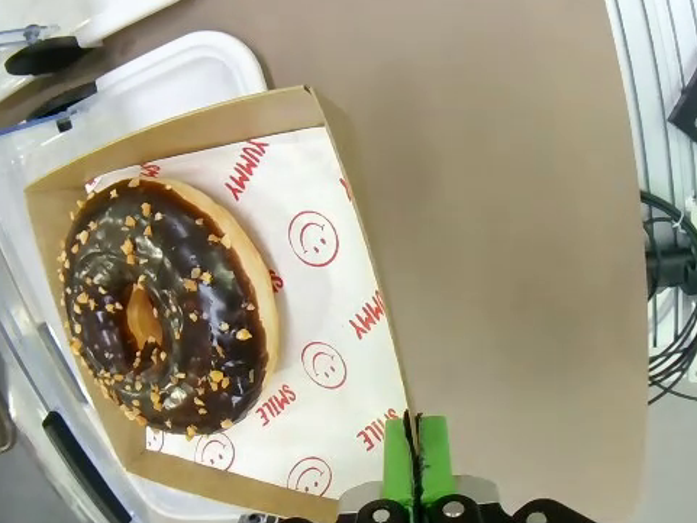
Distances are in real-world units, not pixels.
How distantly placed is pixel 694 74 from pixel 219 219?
0.519 metres

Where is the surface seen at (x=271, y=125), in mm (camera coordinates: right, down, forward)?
(-21, -38, 141)

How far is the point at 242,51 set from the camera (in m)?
0.341

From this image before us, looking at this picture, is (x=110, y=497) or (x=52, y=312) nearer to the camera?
(x=110, y=497)

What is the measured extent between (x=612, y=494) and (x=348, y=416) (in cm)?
47.6

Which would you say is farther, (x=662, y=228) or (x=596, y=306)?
(x=662, y=228)

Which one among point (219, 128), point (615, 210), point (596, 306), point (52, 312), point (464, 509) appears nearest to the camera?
point (464, 509)

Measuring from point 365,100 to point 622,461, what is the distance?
430 millimetres

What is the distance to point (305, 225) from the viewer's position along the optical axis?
0.486ft

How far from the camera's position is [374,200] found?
0.396 meters

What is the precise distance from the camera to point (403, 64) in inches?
14.01

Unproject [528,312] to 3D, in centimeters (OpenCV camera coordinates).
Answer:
(14.8, 4.1, 41.5)

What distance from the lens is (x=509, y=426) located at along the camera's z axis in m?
0.462

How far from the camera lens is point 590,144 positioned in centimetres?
35.7

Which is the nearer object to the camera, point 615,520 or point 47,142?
point 47,142

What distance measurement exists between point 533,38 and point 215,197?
0.932 ft

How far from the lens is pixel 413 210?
396mm

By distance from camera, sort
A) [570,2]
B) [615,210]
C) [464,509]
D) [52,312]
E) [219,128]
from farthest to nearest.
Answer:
[52,312] > [615,210] > [570,2] > [219,128] > [464,509]

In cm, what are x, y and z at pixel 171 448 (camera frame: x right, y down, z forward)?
(-7.3, 7.5, 19.8)

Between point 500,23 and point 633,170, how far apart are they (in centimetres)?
15.0

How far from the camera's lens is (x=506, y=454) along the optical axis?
474 millimetres

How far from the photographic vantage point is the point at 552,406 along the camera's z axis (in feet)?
1.468

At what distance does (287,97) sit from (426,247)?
0.288m
